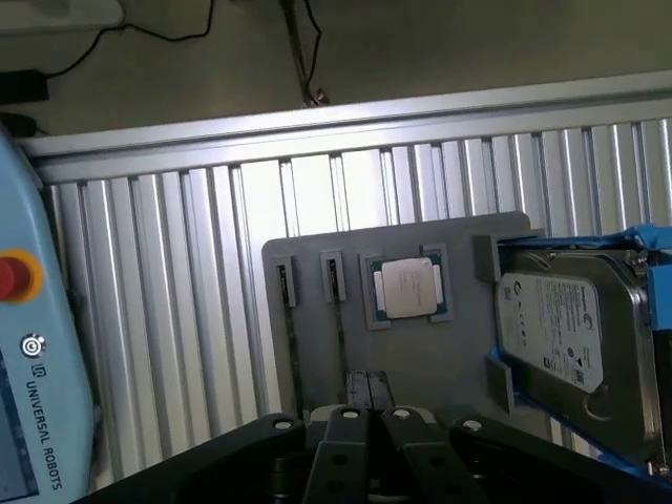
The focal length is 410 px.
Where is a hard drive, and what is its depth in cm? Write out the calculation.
Location: (572, 305)
Edges: (572, 247), (584, 435)
Span in the image = √((584 − 572)² + (435 − 247)²) = 188 px
True span ≈ 10.1 cm
Depth = focal length × true span ÷ span in the image = 410 × 10.1 ÷ 188 = 22.0 cm
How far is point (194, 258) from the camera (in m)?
0.326
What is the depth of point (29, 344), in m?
0.282
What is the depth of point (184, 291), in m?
0.324
